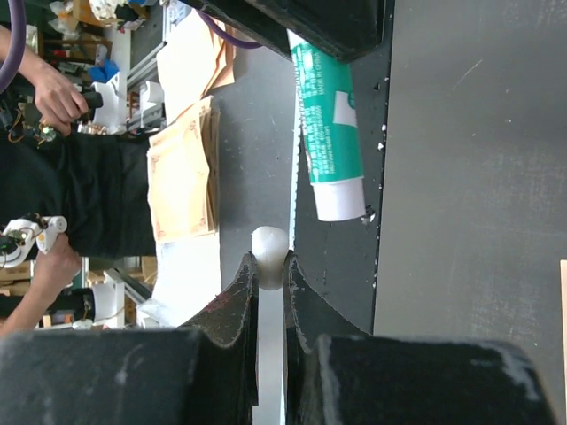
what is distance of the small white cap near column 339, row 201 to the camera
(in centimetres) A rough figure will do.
approximately 12 cm
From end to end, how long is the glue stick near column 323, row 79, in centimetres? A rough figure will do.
approximately 6 cm
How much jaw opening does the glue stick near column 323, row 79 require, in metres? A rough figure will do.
approximately 0.02 m
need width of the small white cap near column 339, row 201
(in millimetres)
approximately 17 mm
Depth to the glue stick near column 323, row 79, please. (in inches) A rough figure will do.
approximately 4 in
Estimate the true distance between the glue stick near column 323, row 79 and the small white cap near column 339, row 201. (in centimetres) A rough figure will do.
approximately 4 cm
